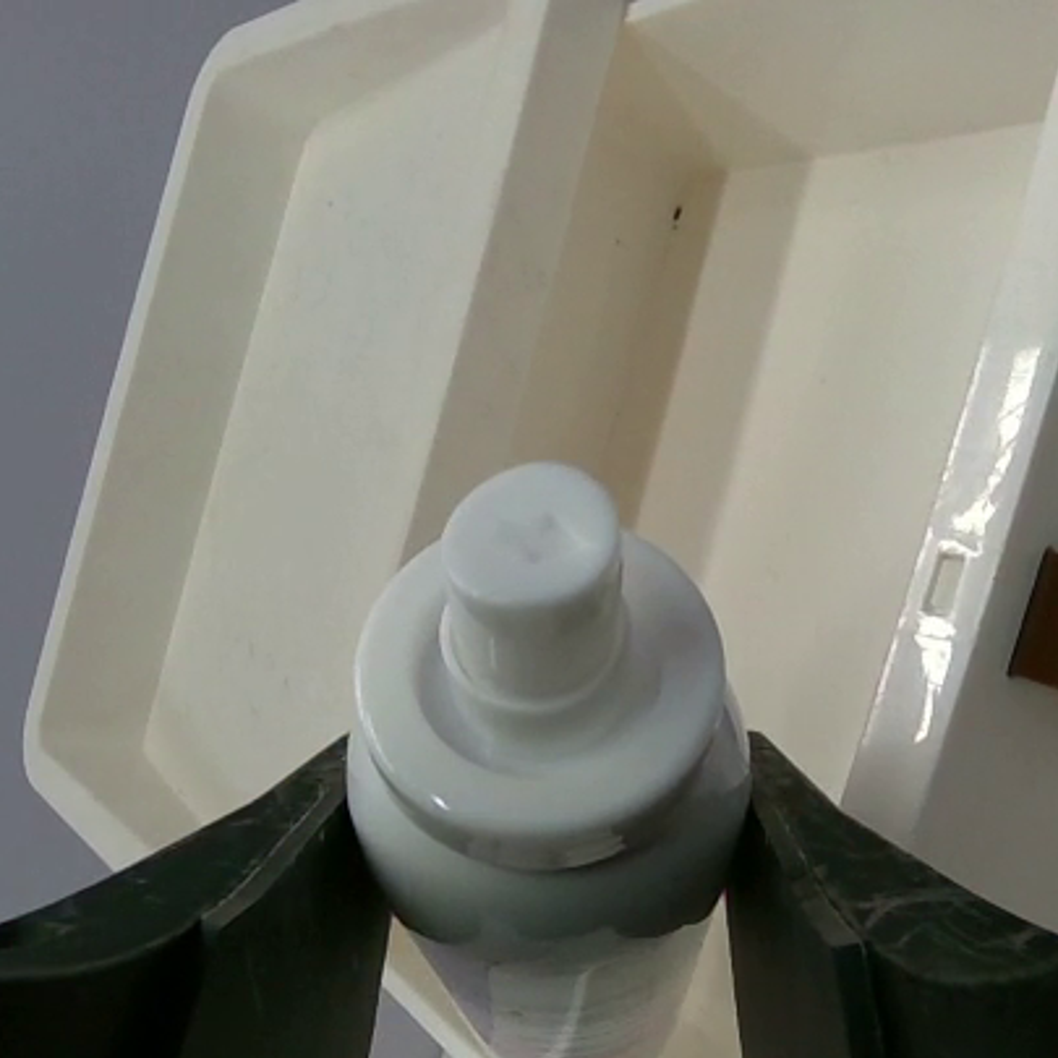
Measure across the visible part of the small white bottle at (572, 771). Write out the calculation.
Real size ≈ 4.4 cm
Endpoints: (388, 895), (721, 671)
Apparent size = √((721 - 388)² + (895 - 671)²) = 401 px
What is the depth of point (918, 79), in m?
0.225
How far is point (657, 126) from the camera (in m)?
0.278
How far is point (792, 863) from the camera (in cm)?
9.3
